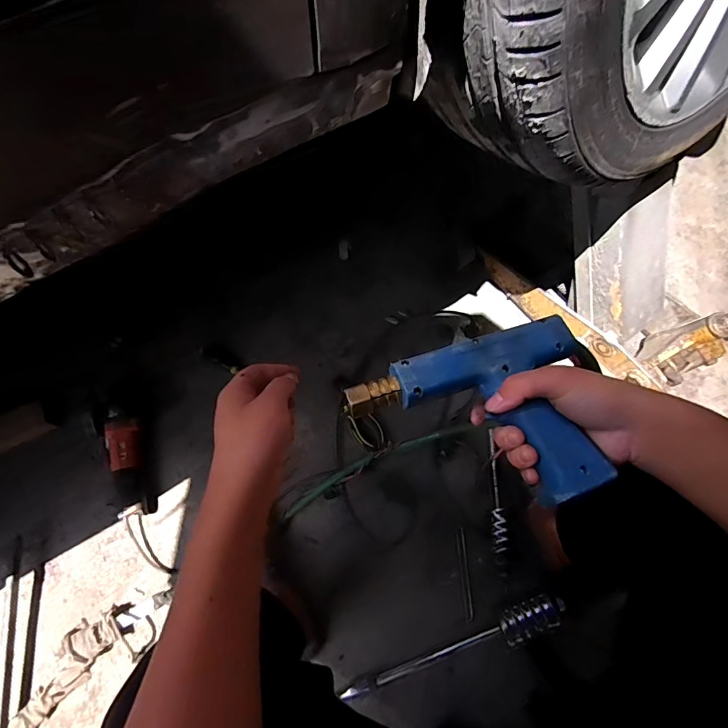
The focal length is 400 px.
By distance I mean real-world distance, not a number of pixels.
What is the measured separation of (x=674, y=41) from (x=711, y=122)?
0.227 metres

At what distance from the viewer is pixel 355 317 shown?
101.2 cm

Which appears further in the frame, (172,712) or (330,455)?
(330,455)

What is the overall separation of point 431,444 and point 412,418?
67 millimetres

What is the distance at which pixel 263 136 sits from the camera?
0.322 metres

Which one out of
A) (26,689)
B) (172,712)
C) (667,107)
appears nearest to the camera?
(172,712)

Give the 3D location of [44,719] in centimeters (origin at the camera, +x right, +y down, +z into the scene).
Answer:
(-57.1, 63.5, 71.2)

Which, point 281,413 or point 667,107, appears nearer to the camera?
point 281,413

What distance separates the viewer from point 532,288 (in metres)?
0.895

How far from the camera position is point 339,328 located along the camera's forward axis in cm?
100.5

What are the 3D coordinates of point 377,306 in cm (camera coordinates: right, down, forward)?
(3.5, -14.4, 100.8)

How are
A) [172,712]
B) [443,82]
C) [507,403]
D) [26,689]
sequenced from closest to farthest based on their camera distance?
[172,712], [507,403], [443,82], [26,689]

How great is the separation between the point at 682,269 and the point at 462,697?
1.115 metres

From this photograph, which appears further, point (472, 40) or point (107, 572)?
point (107, 572)

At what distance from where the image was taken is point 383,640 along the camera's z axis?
0.742m

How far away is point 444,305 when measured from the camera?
0.988m

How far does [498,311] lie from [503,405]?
2.377 ft

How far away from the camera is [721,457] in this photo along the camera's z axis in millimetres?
285

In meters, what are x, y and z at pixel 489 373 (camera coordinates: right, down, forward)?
(0.109, 0.008, 0.346)

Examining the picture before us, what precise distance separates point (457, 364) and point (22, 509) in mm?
997

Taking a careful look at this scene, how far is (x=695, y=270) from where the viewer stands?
102.9cm

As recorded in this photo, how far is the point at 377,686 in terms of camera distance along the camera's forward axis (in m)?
0.706

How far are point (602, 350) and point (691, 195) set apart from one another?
731 millimetres
